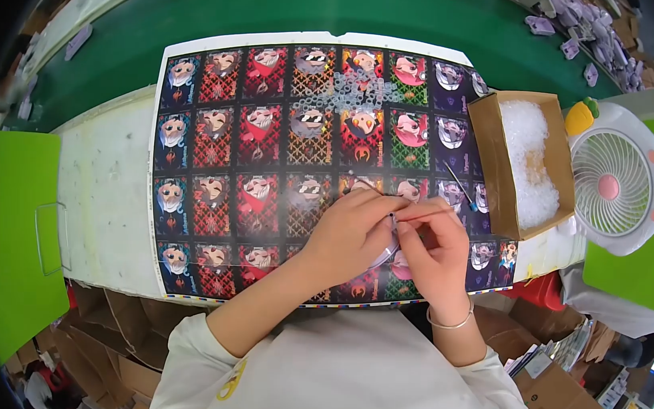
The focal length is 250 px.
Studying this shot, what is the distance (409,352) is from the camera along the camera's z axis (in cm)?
22.1

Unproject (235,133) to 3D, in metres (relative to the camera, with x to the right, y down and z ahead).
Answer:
(-0.122, -0.094, 0.301)

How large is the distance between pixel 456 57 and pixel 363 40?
0.147m

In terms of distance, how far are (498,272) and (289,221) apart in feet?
1.119

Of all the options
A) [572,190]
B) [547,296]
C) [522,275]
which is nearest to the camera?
[572,190]

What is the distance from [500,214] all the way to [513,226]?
0.033 meters

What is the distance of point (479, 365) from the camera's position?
245 millimetres

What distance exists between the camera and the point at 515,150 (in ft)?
0.954

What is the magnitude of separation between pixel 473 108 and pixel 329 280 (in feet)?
1.011

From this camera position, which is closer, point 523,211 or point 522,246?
point 523,211

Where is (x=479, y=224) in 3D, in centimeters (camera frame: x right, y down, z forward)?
(22.8, 2.8, 32.0)

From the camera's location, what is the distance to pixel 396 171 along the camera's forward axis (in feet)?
1.022

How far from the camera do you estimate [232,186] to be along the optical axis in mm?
306

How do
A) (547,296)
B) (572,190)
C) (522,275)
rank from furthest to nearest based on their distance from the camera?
(547,296), (522,275), (572,190)

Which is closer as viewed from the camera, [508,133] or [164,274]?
[508,133]

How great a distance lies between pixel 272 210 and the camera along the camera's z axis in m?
0.311

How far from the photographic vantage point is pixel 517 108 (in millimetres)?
263

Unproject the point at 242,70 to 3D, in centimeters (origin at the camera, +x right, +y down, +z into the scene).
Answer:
(-12.1, -18.8, 29.4)

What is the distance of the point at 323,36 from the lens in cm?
29.1

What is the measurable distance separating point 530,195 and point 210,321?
0.499 metres

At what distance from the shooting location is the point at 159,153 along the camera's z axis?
0.289 m

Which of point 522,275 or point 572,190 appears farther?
point 522,275

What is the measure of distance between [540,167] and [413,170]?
258 millimetres
